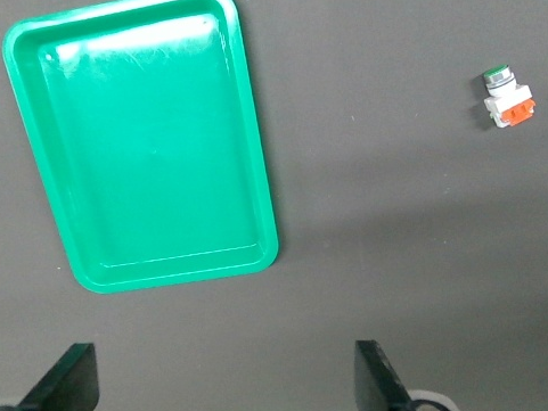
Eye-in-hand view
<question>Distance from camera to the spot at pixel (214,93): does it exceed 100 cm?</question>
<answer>No</answer>
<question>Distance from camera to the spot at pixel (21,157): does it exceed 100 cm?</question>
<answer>No</answer>
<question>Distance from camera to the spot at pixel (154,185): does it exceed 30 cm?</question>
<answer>Yes</answer>
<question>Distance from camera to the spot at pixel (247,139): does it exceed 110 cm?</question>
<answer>No</answer>
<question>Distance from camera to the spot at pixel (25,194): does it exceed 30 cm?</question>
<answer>Yes</answer>
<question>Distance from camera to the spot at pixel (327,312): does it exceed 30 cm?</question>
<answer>Yes</answer>
